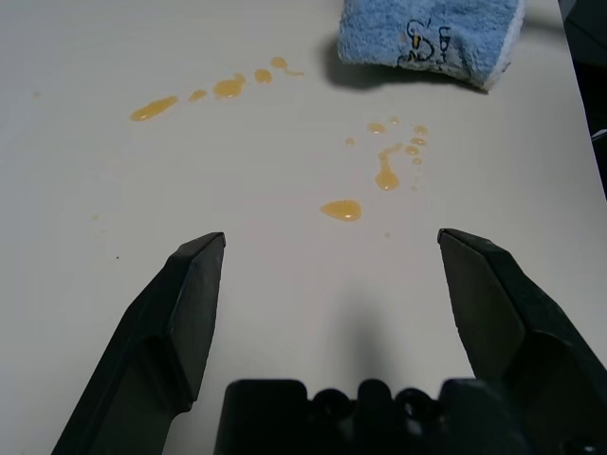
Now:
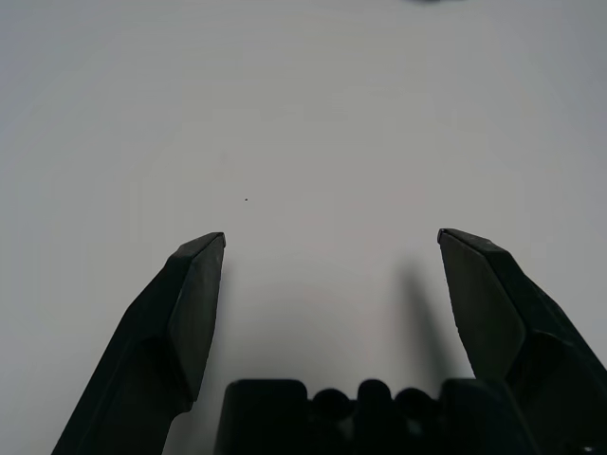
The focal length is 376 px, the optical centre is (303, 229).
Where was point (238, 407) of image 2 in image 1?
on the gripper
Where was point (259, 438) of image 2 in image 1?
on the gripper
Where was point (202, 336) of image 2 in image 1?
on the gripper
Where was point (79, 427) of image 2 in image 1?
on the gripper
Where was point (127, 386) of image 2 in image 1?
on the gripper
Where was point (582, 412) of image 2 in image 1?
on the gripper
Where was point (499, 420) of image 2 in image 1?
on the gripper
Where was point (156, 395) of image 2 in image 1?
on the gripper
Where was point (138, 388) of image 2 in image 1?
on the gripper
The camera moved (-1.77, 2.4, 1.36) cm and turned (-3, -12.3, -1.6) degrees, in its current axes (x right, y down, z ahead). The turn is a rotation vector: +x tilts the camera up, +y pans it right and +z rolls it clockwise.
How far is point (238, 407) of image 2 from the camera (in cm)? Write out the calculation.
In image 1: it moves with the camera, so can't triangulate
Depth ≈ 6.1 cm
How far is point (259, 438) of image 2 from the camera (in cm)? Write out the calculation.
In image 1: it moves with the camera, so can't triangulate
Depth ≈ 5.6 cm
